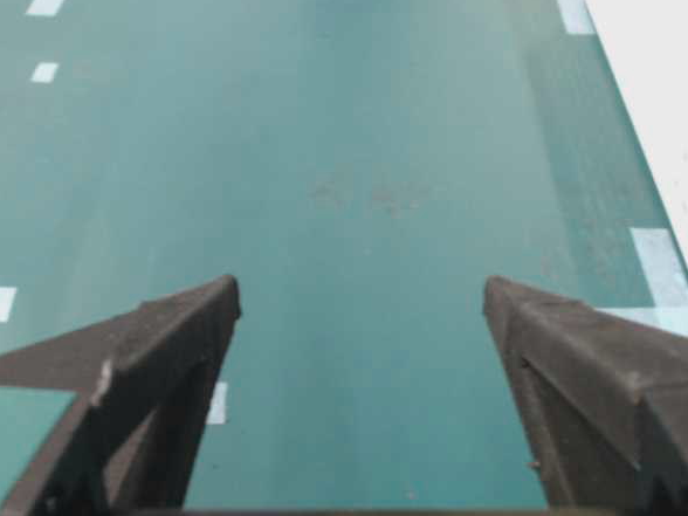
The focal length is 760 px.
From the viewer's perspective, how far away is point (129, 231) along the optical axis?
1.136ft

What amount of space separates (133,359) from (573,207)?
1.000 ft

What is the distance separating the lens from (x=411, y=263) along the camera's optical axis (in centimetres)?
34.1

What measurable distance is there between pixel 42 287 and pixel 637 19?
1.080 ft

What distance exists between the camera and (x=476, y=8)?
1.628ft

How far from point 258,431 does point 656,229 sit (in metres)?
0.213

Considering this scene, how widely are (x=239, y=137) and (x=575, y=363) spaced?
311 mm

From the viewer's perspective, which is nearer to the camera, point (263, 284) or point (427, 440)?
point (427, 440)

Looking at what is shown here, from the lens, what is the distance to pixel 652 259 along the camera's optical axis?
34.8 centimetres

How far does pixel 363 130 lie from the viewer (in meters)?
0.404

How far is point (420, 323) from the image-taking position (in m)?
0.318

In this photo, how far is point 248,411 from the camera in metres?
0.286

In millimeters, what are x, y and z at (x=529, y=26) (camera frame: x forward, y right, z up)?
(484, 118, 147)

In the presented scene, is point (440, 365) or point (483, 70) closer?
point (440, 365)

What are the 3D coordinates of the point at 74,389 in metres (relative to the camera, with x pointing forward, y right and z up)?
(0.090, -0.032, -0.016)

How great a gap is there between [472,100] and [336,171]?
0.100 meters

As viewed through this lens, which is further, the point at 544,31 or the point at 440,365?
the point at 544,31

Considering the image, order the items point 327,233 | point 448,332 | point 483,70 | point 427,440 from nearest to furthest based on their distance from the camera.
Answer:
point 427,440, point 448,332, point 327,233, point 483,70

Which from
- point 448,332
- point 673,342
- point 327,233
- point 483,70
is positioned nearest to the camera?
point 673,342

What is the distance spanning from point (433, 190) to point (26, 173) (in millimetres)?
198

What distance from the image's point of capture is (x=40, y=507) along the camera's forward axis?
0.256 feet

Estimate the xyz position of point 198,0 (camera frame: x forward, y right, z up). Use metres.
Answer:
(0.488, -0.093, 0.164)

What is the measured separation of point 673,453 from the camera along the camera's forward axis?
3.16 inches
